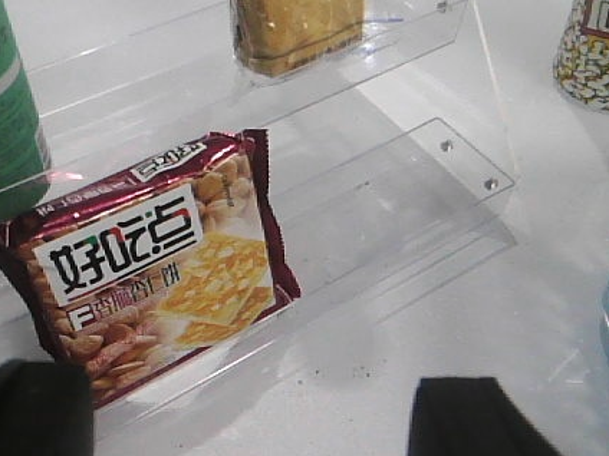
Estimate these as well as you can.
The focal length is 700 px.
In camera coordinates, the bread at (298,10) has a depth of 391 millimeters.
The breadth of the dark red-purple biscuit wrapper at (148,266) is about 134 millimeters.
The camera depth at the dark red-purple biscuit wrapper at (148,266) is 351 millimeters.
